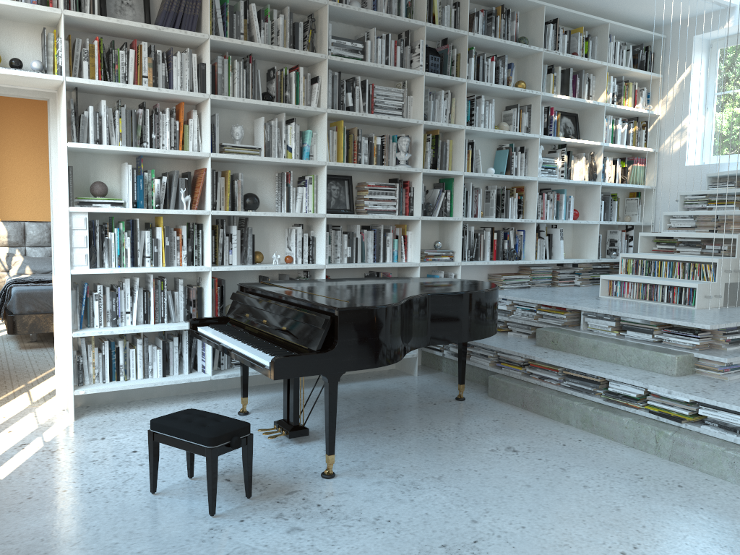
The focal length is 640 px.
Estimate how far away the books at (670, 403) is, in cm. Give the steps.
Edge pixels: (647, 397), (698, 408)
True span ~ 28.6 cm
Span in pixels = sqrt((698 - 647)**2 + (408 - 397)**2) = 52 px
Depth = focal length * true span / span in pixels = 640 * 28.6 / 52 = 352.0 cm
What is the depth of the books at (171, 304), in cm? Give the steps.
Edge pixels: (167, 290), (175, 322)
True span ~ 21.8 cm
Span in pixels = sqrt((175 - 167)**2 + (322 - 290)**2) = 33 px
Depth = focal length * true span / span in pixels = 640 * 21.8 / 33 = 422.8 cm
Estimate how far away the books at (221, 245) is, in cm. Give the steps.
Edge pixels: (222, 218), (222, 265)
True span ~ 31.8 cm
Span in pixels = 265 - 218 = 47 px
Depth = focal length * true span / span in pixels = 640 * 31.8 / 47 = 433.0 cm
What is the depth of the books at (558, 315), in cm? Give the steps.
Edge pixels: (537, 313), (580, 313)
True span ~ 32.7 cm
Span in pixels = 580 - 537 = 43 px
Depth = focal length * true span / span in pixels = 640 * 32.7 / 43 = 486.7 cm
